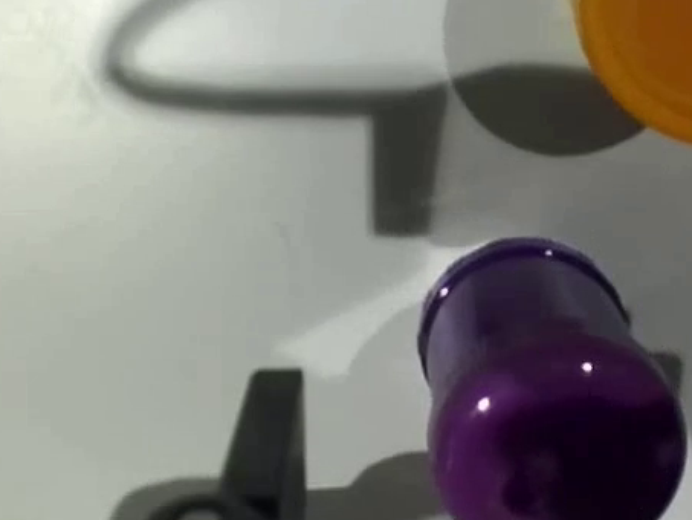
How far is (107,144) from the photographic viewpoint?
9.32 inches

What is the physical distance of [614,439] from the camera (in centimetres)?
19.1

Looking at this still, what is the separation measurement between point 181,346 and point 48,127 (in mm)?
56

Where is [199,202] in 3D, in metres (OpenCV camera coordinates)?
(-0.031, -0.012, 0.241)

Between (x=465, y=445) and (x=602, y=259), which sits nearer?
(x=465, y=445)

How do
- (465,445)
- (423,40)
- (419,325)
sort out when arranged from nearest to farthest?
(465,445), (423,40), (419,325)

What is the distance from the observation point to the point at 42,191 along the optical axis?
24.0cm

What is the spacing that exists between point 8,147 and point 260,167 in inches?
2.07

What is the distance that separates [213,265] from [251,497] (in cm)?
12.6

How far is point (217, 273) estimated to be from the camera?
0.807ft

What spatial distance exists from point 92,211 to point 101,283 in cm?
1.6

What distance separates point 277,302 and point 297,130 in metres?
0.04

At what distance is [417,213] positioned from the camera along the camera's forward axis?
24.0 centimetres

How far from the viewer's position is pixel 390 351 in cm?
25.1

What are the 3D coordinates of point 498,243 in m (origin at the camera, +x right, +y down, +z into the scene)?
(0.033, -0.003, 0.241)

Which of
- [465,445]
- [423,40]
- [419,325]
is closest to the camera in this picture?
[465,445]

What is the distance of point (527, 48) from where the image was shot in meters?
0.23

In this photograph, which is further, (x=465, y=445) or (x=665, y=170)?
(x=665, y=170)

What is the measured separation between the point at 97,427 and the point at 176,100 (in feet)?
0.26

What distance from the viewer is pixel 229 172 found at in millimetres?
238

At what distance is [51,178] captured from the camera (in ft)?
0.79

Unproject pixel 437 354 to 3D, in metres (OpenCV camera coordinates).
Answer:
(0.018, 0.019, 0.224)
